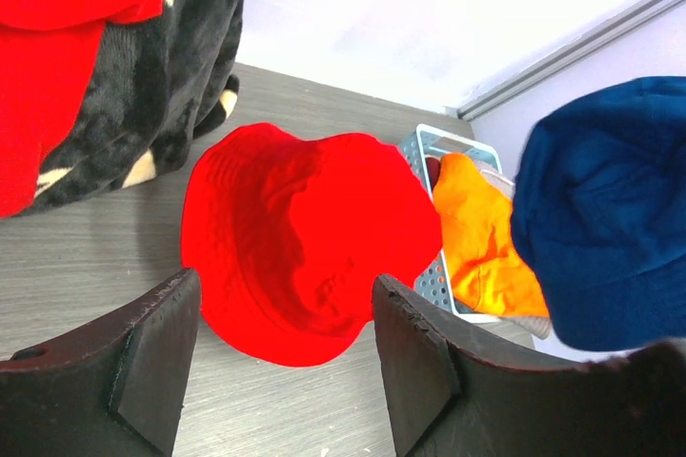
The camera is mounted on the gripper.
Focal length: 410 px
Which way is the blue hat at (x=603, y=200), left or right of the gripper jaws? Right.
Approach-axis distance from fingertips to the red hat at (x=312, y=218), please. Approximately 10 cm.
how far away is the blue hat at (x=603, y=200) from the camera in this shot Approximately 33 cm.
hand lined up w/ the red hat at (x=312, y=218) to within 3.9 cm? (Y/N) N.
